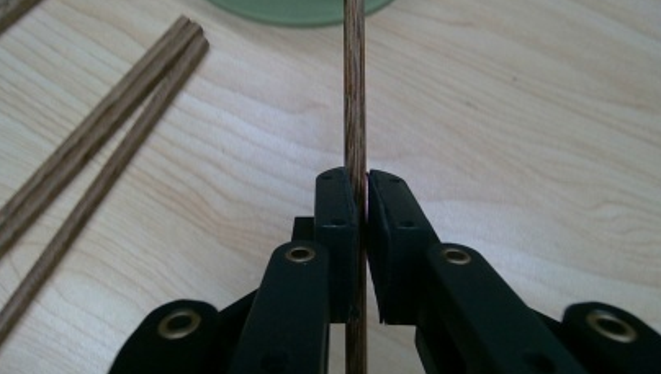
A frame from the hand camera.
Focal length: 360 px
please estimate depth for pixel (377,44)
Measure in cm. No need to be exact. Just the number.
Answer:
20
please estimate depth for pixel (319,252)
Measure in cm. No need to be exact. Just the number.
Answer:
7
please estimate depth for pixel (254,75)
Measure in cm. No need to be exact. Just the number.
Answer:
19
